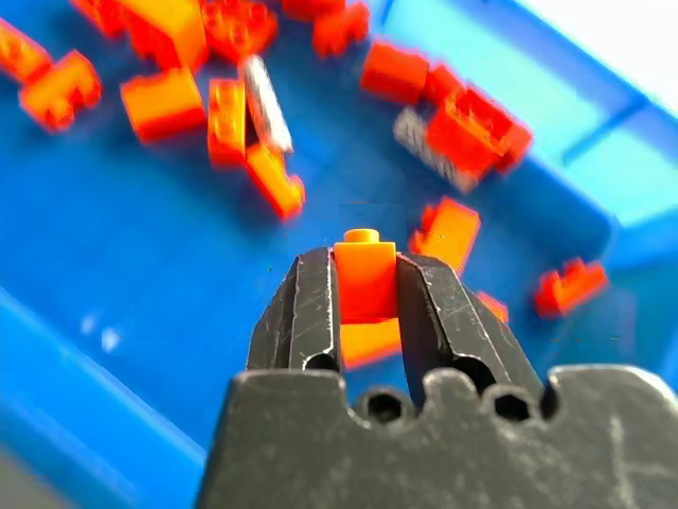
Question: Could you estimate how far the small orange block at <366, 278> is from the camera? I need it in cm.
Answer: 10.7

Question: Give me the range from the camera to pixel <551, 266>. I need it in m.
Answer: 0.214

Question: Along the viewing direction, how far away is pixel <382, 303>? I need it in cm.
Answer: 10.7

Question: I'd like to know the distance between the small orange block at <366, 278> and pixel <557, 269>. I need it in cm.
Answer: 15.1

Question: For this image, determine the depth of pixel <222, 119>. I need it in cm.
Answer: 18.0

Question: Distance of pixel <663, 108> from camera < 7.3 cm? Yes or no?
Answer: no

